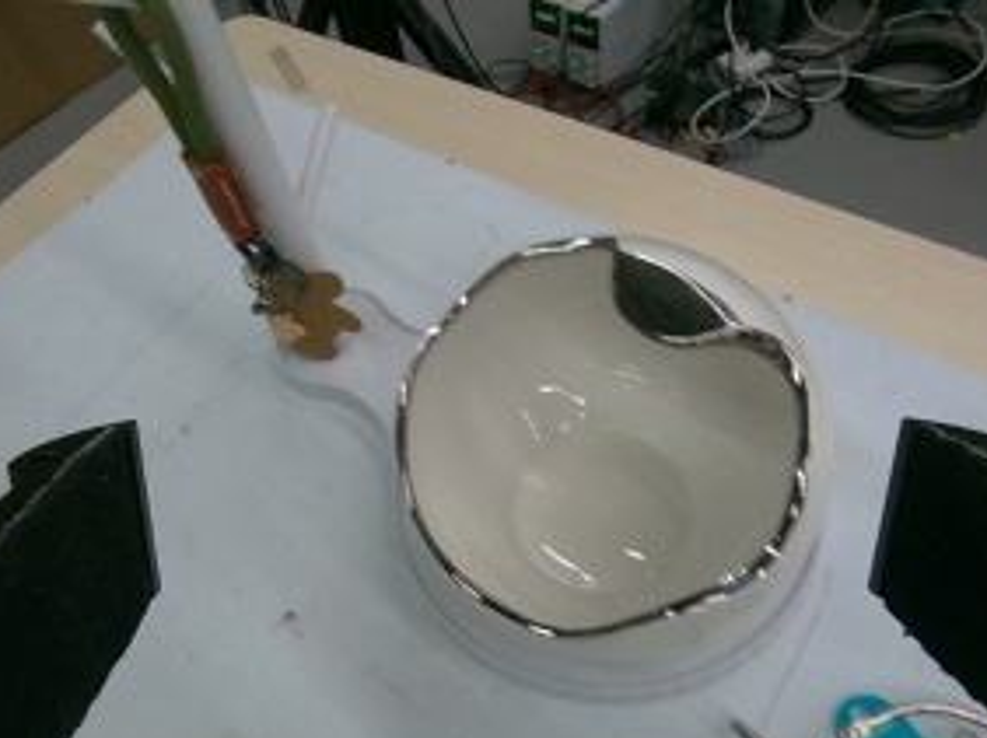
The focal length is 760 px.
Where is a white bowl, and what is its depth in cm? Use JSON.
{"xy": [614, 428], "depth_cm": 30.4}
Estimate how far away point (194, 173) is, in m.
0.259
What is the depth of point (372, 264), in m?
0.404
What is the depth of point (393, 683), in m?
0.290
